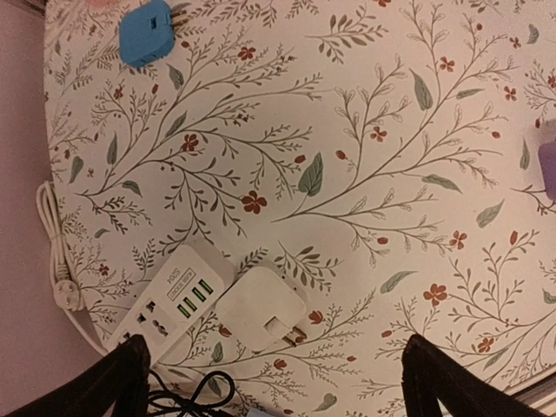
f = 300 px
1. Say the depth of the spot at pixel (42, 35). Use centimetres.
About 33.0 centimetres
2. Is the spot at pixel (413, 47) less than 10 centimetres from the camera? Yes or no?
No
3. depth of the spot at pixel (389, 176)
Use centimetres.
About 20.9 centimetres
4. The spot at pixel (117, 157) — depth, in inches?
About 10.2 inches
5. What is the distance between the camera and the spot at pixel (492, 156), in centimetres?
About 18.9 centimetres
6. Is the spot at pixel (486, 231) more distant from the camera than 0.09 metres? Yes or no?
Yes
